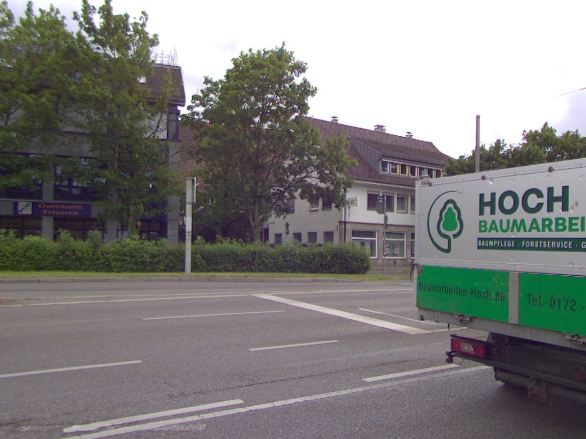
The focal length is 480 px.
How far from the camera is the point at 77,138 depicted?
93.4ft

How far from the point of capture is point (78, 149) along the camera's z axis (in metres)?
30.6

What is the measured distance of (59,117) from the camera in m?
25.5

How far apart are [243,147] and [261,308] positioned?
20.8m

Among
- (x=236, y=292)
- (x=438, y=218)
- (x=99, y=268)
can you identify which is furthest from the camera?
(x=99, y=268)

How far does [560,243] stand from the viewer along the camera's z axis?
269 centimetres

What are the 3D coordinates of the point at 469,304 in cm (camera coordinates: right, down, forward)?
(118, 55, 323)

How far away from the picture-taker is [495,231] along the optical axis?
310 centimetres

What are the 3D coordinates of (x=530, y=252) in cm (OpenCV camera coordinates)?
(142, 19, 289)

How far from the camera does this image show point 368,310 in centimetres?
406

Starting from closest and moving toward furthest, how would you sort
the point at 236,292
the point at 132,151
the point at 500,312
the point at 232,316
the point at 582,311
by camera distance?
the point at 582,311
the point at 500,312
the point at 232,316
the point at 236,292
the point at 132,151

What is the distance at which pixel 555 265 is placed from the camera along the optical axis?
2.77 meters

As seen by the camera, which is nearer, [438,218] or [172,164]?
[438,218]

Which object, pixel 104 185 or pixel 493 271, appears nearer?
pixel 493 271

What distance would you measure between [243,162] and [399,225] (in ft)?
102

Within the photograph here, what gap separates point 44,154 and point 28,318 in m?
21.4

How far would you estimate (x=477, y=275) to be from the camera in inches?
124

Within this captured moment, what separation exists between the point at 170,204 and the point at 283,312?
792 inches

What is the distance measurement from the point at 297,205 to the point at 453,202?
3788cm

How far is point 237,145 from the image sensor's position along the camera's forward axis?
29743 millimetres

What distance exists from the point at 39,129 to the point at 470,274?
26969 millimetres

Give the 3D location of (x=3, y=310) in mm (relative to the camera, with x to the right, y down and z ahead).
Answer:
(-5703, 1721, 9420)

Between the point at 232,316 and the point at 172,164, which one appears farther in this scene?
the point at 172,164
